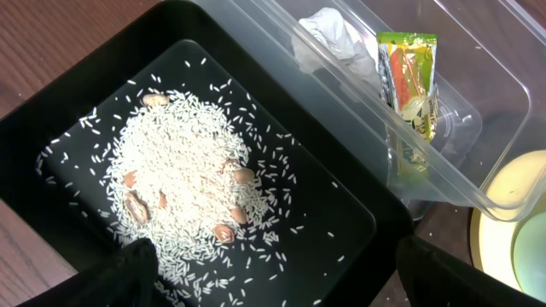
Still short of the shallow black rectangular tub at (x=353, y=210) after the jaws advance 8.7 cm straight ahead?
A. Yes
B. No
A
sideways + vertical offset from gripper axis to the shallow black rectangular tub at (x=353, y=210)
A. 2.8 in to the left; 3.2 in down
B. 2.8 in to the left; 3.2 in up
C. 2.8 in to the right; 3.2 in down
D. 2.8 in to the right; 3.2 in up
C
